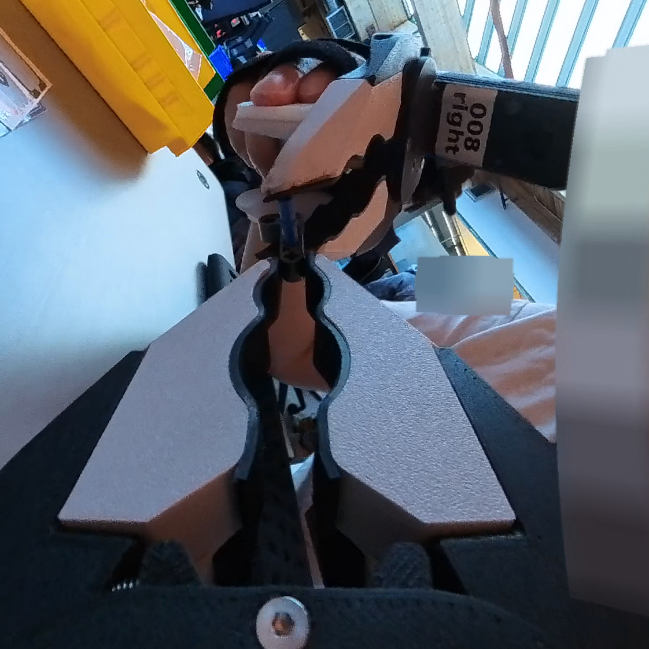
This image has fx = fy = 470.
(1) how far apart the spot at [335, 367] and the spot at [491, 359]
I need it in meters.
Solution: 0.37 meters
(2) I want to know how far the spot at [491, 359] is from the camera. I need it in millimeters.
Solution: 440 millimeters
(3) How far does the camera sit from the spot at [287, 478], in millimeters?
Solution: 424 millimeters
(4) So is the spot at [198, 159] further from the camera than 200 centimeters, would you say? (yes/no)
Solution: no
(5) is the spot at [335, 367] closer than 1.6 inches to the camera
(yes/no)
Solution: no
